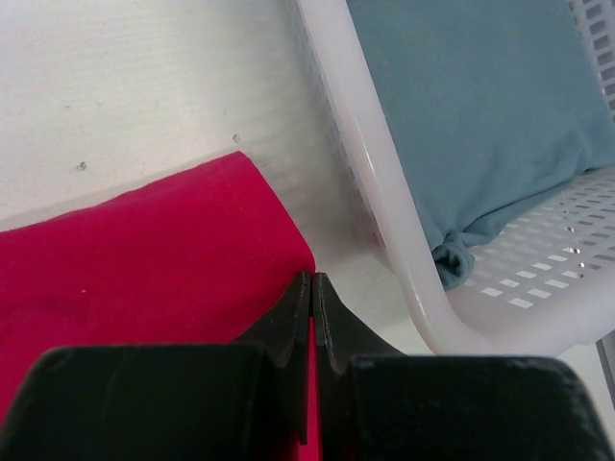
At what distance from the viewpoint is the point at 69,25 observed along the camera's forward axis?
0.600ft

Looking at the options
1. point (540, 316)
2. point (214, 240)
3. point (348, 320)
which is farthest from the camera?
point (214, 240)

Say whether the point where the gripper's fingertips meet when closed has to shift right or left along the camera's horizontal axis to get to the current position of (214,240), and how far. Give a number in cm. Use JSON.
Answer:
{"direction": "left", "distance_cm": 4.4}

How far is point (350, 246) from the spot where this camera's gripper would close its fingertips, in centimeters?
8.2

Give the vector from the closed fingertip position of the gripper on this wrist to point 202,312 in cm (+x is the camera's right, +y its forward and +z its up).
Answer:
(-4.9, 1.8, -1.6)

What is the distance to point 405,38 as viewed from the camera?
0.215m

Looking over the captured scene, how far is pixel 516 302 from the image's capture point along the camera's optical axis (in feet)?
0.483

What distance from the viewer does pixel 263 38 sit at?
8.39 inches

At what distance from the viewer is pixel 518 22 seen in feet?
0.792

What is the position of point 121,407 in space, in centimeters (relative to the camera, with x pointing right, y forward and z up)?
(-1.6, 3.0, -1.4)

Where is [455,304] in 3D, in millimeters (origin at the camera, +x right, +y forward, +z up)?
(57, 153, -28)

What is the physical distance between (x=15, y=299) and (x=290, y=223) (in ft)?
0.384

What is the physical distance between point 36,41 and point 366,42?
0.538 ft

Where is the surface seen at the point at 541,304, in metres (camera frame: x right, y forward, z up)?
(0.086, 0.142, -0.026)

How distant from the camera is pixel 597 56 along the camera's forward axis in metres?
0.257

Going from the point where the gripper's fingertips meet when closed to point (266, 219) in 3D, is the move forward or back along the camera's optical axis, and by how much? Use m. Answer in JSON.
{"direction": "forward", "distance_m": 0.028}

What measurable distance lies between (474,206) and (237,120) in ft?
0.462

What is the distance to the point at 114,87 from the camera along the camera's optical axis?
18.9cm

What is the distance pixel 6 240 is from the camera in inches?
6.07

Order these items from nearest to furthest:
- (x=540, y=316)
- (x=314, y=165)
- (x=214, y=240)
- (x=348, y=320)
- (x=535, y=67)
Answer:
1. (x=348, y=320)
2. (x=540, y=316)
3. (x=214, y=240)
4. (x=314, y=165)
5. (x=535, y=67)

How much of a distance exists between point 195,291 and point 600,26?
0.307m

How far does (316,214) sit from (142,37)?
0.427ft

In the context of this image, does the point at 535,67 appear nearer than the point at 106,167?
No

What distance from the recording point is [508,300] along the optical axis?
149mm

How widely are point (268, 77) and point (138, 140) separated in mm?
79

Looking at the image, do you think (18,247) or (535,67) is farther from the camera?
(535,67)
